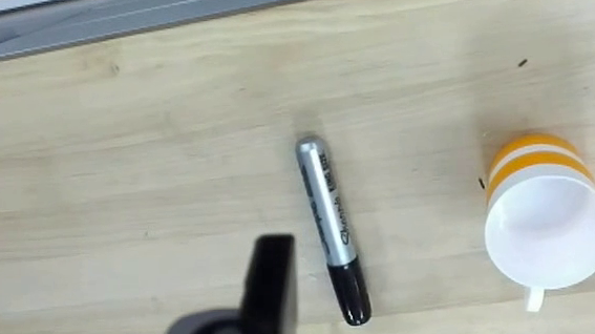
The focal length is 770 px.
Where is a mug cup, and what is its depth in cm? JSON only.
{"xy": [549, 226], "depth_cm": 44.3}
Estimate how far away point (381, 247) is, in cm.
55.3
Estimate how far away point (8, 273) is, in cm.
60.0
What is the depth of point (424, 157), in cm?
52.3
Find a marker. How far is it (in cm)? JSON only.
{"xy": [327, 222], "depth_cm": 52.5}
